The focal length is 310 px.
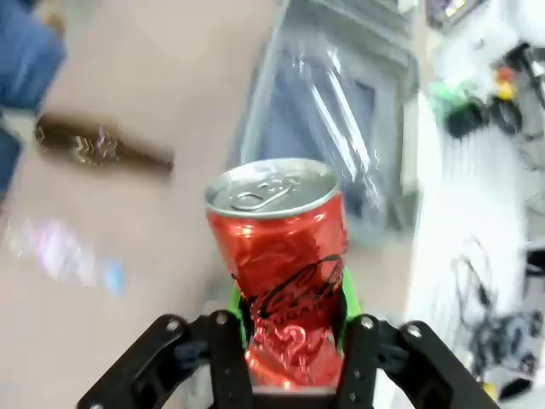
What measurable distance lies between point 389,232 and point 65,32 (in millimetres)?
555

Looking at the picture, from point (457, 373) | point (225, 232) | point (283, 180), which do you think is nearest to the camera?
point (457, 373)

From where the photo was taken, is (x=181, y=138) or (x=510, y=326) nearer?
(x=181, y=138)

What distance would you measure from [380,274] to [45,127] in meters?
0.51

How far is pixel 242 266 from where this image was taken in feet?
0.39

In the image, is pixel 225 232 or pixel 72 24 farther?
pixel 72 24

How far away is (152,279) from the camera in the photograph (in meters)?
0.35

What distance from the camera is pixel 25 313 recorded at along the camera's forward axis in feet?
1.01

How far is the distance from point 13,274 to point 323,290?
0.42m

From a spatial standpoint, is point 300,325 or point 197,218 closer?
point 300,325

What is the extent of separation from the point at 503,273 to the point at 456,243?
0.720ft

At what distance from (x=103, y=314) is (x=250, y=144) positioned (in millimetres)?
288

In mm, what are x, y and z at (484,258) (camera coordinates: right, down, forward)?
(530, 124, 639)

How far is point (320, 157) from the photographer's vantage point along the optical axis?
417 millimetres

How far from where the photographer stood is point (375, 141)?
17.22 inches

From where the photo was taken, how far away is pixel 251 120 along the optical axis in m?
0.38

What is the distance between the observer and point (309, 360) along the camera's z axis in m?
0.13

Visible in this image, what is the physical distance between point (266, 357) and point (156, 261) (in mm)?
265

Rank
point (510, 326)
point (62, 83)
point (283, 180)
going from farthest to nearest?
point (510, 326) → point (62, 83) → point (283, 180)

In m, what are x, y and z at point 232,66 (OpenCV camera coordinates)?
(-0.057, -0.206, 0.411)

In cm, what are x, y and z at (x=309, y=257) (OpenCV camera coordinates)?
(1.4, 1.9, 11.8)

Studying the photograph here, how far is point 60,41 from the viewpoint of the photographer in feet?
1.15

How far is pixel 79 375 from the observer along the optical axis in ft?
1.03
